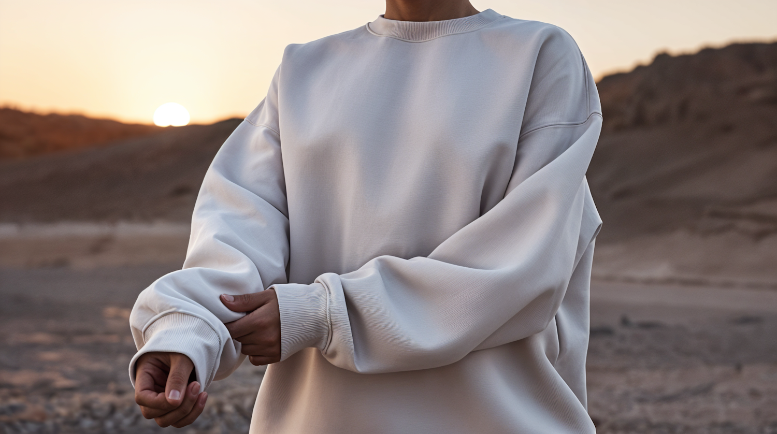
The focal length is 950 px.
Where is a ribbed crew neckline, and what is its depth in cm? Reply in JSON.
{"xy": [430, 26], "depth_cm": 157.8}
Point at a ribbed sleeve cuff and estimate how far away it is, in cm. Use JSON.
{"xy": [183, 343], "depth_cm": 123.3}
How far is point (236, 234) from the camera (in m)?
1.47
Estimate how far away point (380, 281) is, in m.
1.36
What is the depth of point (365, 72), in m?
1.57
